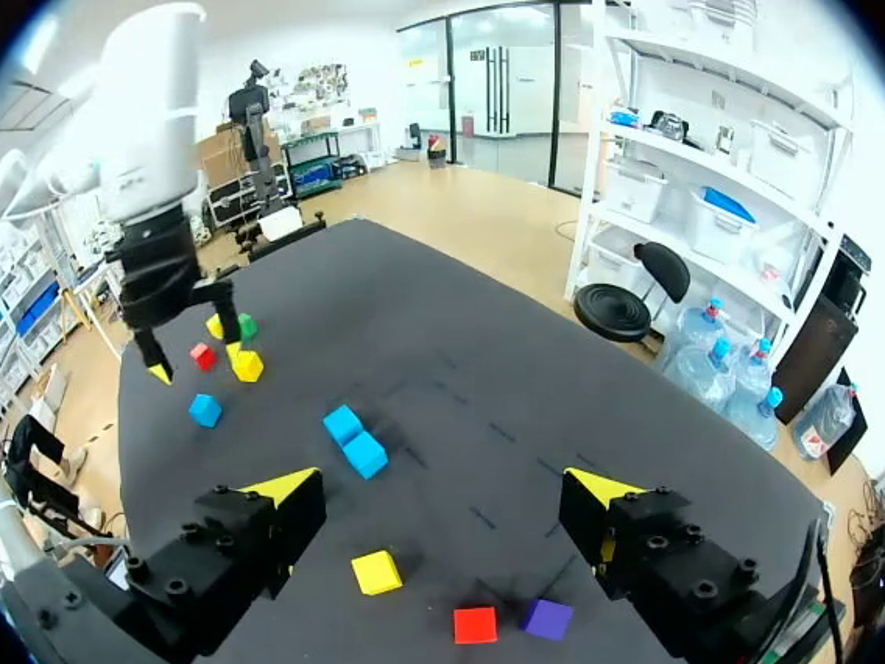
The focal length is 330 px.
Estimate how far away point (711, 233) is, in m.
0.913
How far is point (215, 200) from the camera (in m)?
2.417
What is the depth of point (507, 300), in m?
0.499
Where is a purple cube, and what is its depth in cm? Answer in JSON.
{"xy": [549, 618], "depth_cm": 18.4}
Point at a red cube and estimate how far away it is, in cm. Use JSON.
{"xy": [472, 622], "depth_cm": 18.6}
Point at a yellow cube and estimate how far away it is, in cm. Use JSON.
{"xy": [376, 572], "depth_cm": 21.4}
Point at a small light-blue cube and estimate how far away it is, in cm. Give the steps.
Pixel: (366, 454)
Opposite edges: (352, 441), (381, 470)
Apparent size = √((381 − 352)² + (470 − 441)²) = 41 px
Physical size ≈ 3.9 cm
Depth = focal length × physical size ÷ apparent size = 330 × 3.9 ÷ 41 = 31.4 cm
